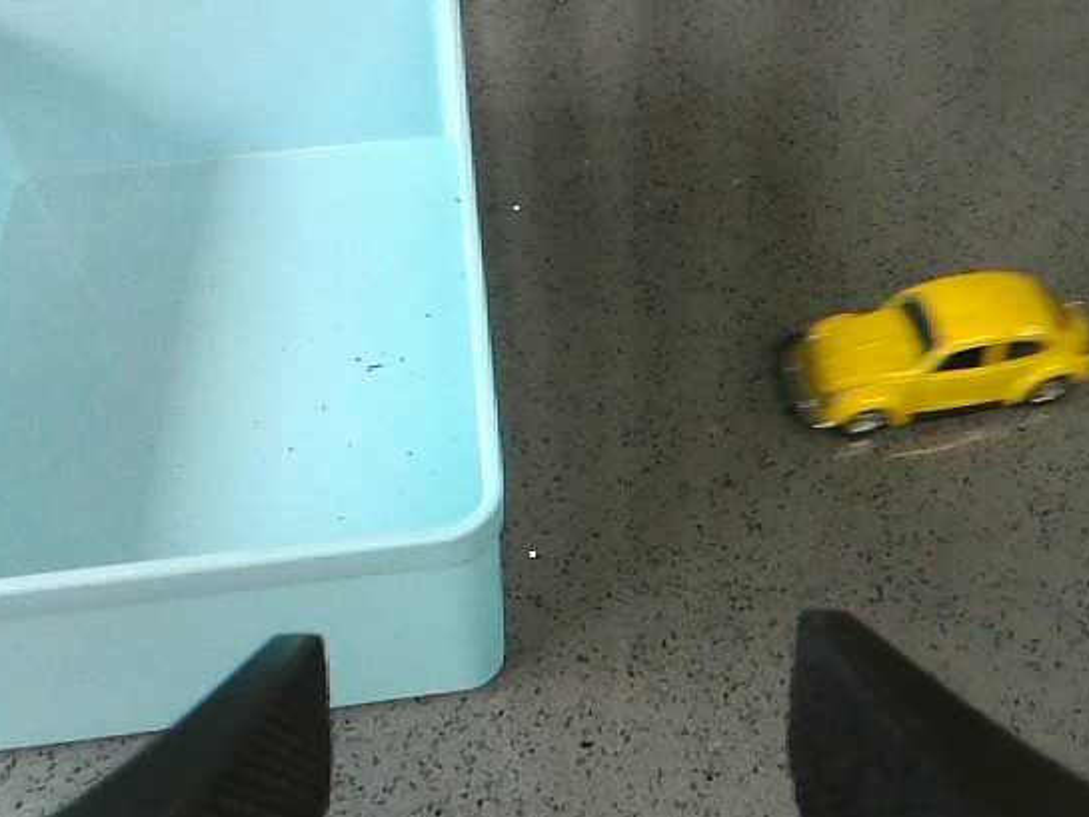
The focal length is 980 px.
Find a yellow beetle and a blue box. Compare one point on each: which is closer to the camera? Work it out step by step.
Yellow beetle: pixel (966, 340), depth ≈ 33.7 cm
Blue box: pixel (222, 404), depth ≈ 38.7 cm
Compare the depths: 33.7 < 38.7
Answer: yellow beetle
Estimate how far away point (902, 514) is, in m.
0.349
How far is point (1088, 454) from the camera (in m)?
0.361
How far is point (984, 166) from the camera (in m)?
0.465
